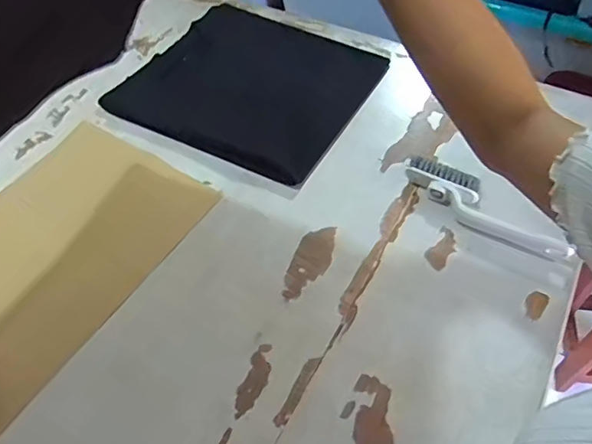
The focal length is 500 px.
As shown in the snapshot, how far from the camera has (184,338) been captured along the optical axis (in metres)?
0.570

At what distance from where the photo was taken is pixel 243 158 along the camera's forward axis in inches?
27.14

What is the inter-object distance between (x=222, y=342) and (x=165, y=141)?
325 mm

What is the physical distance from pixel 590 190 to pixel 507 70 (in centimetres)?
10.1

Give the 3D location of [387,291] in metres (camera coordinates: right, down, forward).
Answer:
(0.105, 0.079, 0.562)

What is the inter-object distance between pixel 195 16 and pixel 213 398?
66.7cm

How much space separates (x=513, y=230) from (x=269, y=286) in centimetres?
29.5

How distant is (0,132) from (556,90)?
28.33 inches

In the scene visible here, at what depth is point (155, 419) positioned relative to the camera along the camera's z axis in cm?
54.3

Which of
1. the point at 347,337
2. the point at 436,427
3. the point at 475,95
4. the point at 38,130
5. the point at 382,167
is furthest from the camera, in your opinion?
the point at 38,130

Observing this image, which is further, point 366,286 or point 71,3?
point 366,286

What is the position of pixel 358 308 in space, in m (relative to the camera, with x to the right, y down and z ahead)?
(0.070, 0.097, 0.554)

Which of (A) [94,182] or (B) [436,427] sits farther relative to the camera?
(A) [94,182]

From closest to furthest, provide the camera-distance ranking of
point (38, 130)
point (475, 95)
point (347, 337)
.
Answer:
point (475, 95) < point (347, 337) < point (38, 130)

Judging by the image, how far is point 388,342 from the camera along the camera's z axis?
52.9 cm

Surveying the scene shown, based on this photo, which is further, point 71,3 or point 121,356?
point 121,356

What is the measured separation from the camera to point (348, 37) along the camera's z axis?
823 millimetres

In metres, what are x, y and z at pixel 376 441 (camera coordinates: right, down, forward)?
(0.077, 0.210, 0.472)

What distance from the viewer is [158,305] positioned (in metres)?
0.579

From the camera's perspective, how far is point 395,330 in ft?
1.759

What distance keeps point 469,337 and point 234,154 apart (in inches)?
15.43

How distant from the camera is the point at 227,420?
0.504 m

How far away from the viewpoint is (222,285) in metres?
0.579
